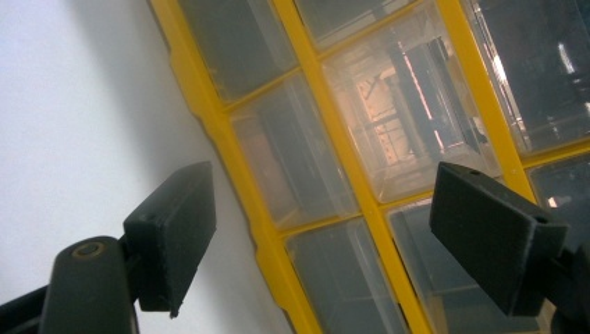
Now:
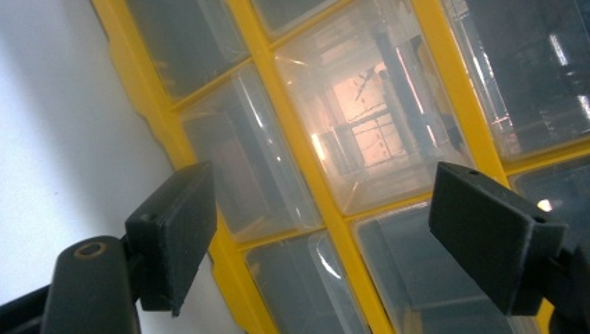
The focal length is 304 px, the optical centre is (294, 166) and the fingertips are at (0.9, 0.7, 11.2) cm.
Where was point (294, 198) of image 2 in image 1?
[335, 188]
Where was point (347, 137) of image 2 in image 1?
[373, 135]
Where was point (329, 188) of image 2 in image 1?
[366, 179]
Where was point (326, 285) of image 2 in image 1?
[363, 269]
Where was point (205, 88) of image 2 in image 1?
[257, 92]
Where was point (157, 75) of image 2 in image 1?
[211, 81]
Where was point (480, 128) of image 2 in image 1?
[500, 128]
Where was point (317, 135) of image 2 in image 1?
[354, 132]
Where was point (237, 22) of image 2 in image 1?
[289, 37]
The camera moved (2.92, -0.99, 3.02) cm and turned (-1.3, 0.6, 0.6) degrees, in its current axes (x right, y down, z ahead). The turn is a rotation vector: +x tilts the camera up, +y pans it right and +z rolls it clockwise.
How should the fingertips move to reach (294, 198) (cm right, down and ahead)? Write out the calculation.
Match in image 1: (335, 188)
Lens distortion: small
Without the rotation = (335, 188) rotated by (1.3, -0.6, -0.6) degrees = (332, 181)
Disparity in x = 332 - 294 = 38 px
Pixels from centre = 332 - 294 = 38 px
Depth = (focal length * move right - pixels from centre * move ahead) / disparity = (304 * 2.92 - 38 * 3.02) / 38 = (887.68 - 114.76) / 38 = 772.92 / 38 = 20.3 cm
Right of the camera = (x - centre x) * depth / focal length = (294 - 294) * 20.3 / 304 = 0.0 cm
Down from the camera = (y - centre y) * depth / focal length = (198 - 166) * 20.3 / 304 = 2.1 cm
Offset = (right, down, depth) - fingertips = (0.0, 2.1, 20.3) - (0.9, 0.7, 11.2) = (-0.9, 1.4, 9.1) cm
Between the fingers? no
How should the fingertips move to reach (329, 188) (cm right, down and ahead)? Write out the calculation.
Match in image 1: (366, 179)
Lens distortion: small
Without the rotation = (366, 179) rotated by (1.3, -0.6, -0.6) degrees = (363, 171)
Disparity in x = 363 - 329 = 34 px
Pixels from centre = 363 - 294 = 69 px
Depth = (focal length * move right - pixels from centre * move ahead) / disparity = (304 * 2.92 - 69 * 3.02) / 34 = (887.68 - 208.38) / 34 = 679.3 / 34 = 20.0 cm
Right of the camera = (x - centre x) * depth / focal length = (329 - 294) * 20.0 / 304 = 2.3 cm
Down from the camera = (y - centre y) * depth / focal length = (188 - 166) * 20.0 / 304 = 1.4 cm
Offset = (right, down, depth) - fingertips = (2.3, 1.4, 20.0) - (0.9, 0.7, 11.2) = (1.4, 0.7, 8.8) cm
Between the fingers? no
